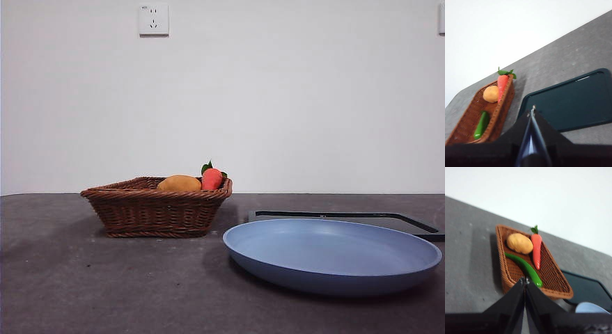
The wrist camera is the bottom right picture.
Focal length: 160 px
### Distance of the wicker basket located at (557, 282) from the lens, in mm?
From the viewpoint of this photo, the wicker basket located at (557, 282) is 447 mm away.

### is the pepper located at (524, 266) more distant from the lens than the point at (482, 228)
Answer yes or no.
no

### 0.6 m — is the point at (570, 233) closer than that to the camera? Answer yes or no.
no

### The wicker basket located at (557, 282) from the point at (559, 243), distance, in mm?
Straight-line distance, the wicker basket located at (557, 282) to the point at (559, 243): 449 mm.

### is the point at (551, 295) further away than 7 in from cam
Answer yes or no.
yes

